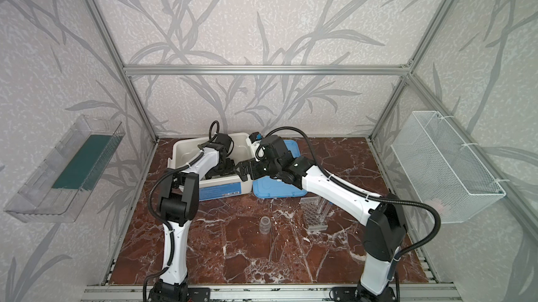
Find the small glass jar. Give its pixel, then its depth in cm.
(265, 225), 84.8 cm
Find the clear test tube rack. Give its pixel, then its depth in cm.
(316, 210), 93.8 cm
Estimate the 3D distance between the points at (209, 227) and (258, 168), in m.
0.36
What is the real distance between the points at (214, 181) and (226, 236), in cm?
22.3
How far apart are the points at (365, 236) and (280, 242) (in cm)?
43.1
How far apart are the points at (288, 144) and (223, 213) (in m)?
0.49
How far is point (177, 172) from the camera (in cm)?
61.4
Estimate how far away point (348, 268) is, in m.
0.82
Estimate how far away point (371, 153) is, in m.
1.18
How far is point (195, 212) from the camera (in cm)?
62.8
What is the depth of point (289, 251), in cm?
86.1
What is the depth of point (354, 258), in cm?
84.1
